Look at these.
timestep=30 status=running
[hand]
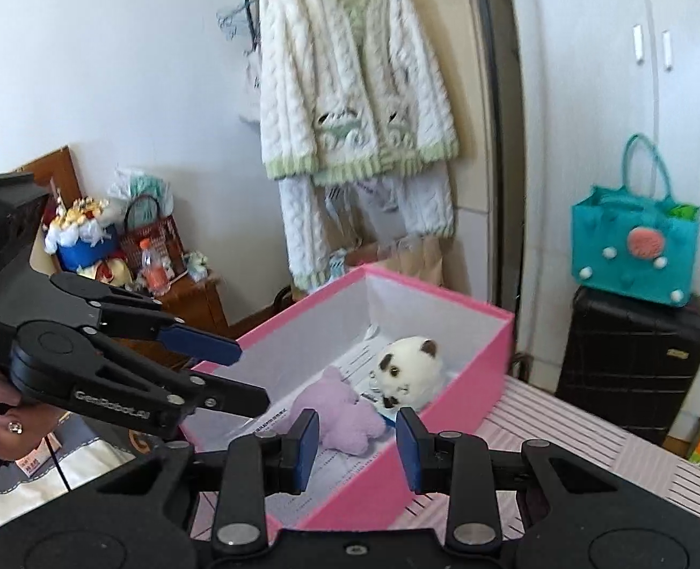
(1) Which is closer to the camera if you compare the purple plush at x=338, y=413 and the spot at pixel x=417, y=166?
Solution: The purple plush at x=338, y=413
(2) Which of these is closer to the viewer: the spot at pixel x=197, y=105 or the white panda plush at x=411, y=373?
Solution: The white panda plush at x=411, y=373
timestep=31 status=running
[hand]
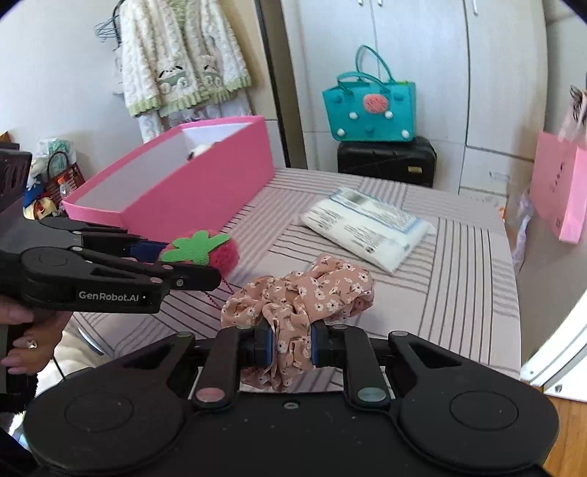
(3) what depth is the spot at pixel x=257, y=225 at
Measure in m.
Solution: 0.344 meters
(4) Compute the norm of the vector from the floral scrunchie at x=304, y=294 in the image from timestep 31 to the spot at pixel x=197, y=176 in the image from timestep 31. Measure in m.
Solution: 0.213 meters
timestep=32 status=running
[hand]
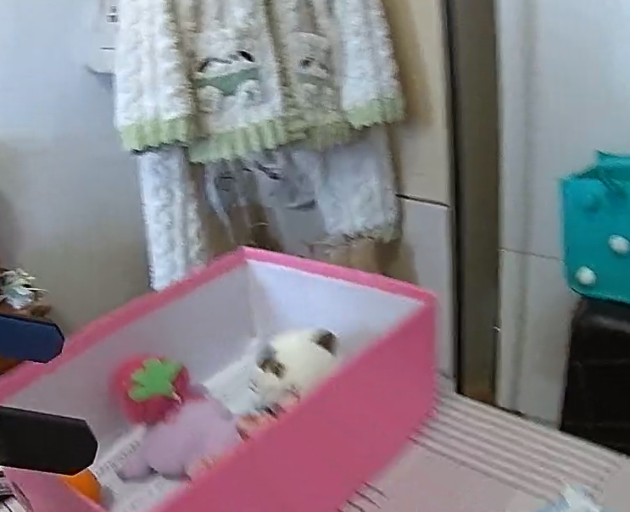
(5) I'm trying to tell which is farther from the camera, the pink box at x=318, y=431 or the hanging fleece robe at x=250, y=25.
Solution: The hanging fleece robe
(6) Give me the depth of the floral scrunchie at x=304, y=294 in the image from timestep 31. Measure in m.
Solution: 0.139 meters
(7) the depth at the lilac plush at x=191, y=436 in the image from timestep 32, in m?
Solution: 0.423 meters
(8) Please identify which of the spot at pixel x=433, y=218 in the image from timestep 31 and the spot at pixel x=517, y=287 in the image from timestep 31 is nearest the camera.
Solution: The spot at pixel x=433, y=218 in the image from timestep 31
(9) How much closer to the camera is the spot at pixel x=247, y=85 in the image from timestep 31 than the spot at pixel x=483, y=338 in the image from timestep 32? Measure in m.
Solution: 0.339 meters
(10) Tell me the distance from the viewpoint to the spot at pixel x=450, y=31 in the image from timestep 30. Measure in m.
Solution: 0.984 meters
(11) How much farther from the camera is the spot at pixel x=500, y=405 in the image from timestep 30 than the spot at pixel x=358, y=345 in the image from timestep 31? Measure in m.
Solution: 0.303 meters
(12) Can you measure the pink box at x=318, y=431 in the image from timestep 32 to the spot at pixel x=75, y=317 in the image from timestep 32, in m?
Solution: 1.398 meters
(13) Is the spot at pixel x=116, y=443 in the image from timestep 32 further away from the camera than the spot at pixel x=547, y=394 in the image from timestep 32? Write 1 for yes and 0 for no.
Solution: 0
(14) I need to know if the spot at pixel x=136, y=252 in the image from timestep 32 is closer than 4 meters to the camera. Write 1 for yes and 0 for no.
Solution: 1
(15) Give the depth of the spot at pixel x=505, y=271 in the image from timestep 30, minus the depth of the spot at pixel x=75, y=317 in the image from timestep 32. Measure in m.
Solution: -0.378 meters
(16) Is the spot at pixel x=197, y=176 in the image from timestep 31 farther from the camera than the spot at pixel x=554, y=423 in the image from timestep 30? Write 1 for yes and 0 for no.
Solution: 0
